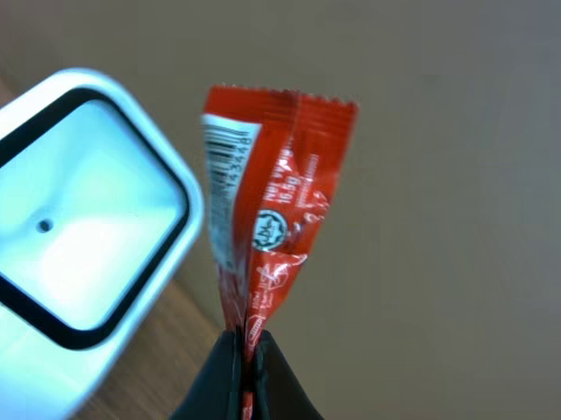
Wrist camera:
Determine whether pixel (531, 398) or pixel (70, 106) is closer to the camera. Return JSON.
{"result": "pixel (70, 106)"}

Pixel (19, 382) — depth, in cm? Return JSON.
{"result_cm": 11.2}

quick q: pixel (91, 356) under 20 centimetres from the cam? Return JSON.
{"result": true}

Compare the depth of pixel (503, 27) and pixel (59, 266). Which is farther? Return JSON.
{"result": "pixel (503, 27)"}

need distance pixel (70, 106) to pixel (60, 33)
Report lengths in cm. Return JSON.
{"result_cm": 8.8}

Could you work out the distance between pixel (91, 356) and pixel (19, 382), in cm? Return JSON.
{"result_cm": 2.3}

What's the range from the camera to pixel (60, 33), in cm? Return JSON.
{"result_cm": 19.3}

